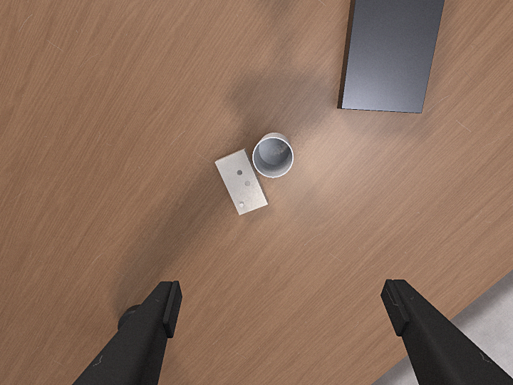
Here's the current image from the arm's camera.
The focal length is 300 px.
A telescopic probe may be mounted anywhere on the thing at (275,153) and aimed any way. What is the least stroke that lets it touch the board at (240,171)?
Approx. 0.6 inches.
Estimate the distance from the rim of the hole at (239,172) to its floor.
Approx. 0.3 inches.
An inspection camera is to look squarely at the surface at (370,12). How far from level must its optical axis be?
Approx. 90 degrees.
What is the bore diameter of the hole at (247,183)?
Approx. 0.3 inches.
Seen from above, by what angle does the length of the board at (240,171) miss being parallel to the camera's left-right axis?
Approx. 67 degrees.
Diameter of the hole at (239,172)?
Approx. 0.3 inches.
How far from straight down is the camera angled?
Approx. 17 degrees.
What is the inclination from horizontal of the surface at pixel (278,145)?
Approx. 0 degrees.
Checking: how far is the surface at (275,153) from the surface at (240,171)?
Approx. 2.3 inches.
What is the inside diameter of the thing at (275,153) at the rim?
Approx. 1.9 inches.
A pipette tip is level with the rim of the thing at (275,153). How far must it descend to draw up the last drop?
Approx. 2.9 inches.
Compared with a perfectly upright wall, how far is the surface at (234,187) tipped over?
Approx. 90 degrees.
